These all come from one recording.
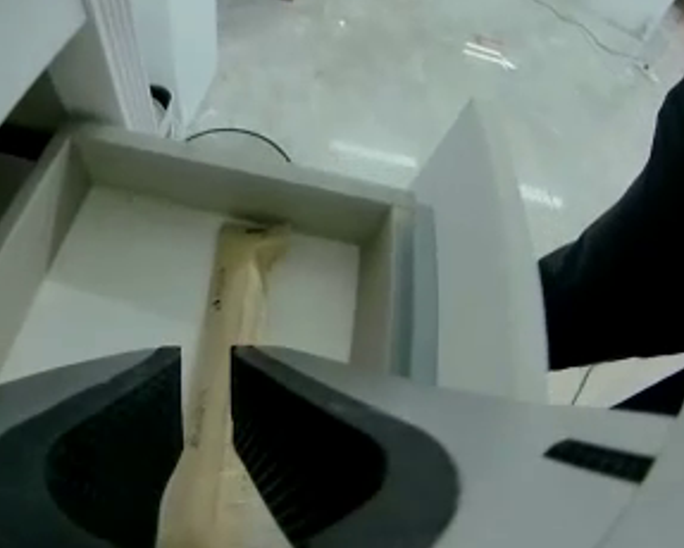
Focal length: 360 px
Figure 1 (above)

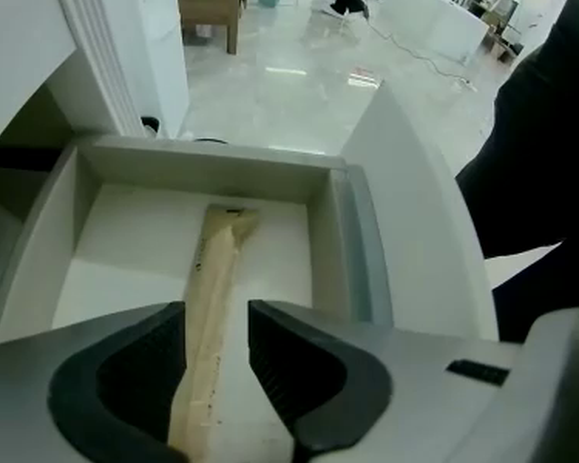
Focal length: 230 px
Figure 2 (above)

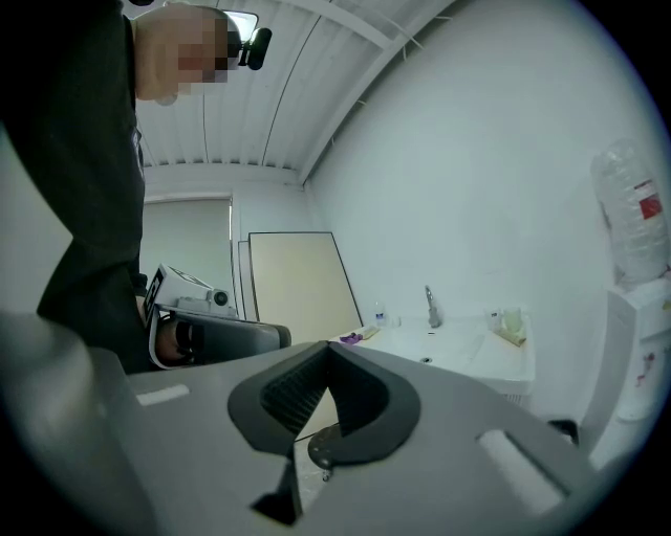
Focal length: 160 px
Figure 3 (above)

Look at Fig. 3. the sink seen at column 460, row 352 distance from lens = 61.4 centimetres
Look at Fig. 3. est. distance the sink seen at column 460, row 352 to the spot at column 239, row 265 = 189.5 centimetres
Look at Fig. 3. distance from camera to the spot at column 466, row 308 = 71.3 centimetres
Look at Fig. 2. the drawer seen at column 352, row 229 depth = 16.1 centimetres
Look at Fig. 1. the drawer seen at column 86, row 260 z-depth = 19.9 centimetres
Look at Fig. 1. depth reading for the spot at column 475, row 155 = 17.1 centimetres
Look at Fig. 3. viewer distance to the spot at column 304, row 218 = 205.4 centimetres
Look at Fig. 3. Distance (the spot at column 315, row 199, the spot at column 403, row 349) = 198.6 centimetres
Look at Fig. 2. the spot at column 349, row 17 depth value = 196.0 centimetres
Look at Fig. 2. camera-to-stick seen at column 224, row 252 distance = 17.5 centimetres
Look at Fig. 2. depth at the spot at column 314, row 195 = 21.4 centimetres
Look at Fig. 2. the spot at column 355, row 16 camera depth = 203.9 centimetres
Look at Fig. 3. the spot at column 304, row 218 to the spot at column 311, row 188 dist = 47.3 centimetres
